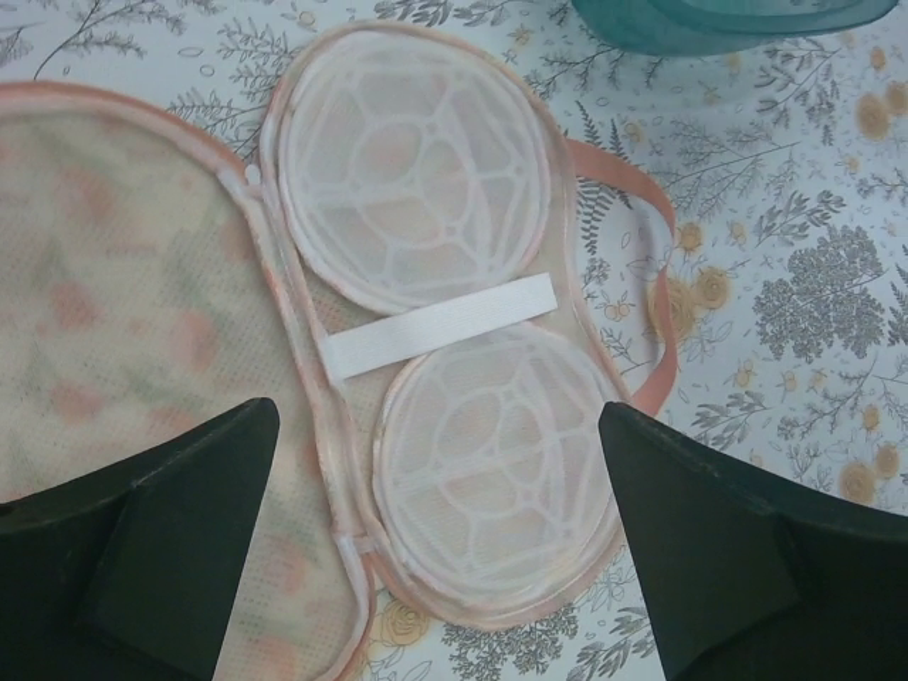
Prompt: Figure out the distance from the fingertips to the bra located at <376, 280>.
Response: 14.9 centimeters.

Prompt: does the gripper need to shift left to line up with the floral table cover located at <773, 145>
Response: Nope.

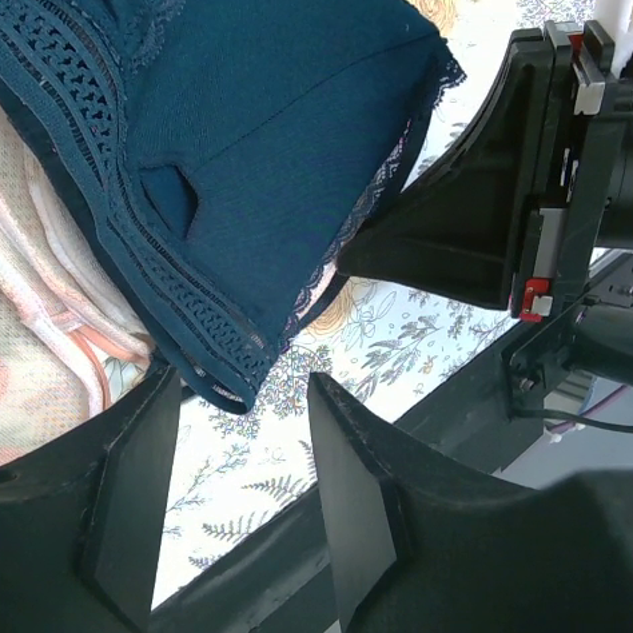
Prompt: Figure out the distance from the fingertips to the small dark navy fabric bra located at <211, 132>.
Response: 9.8 centimeters.

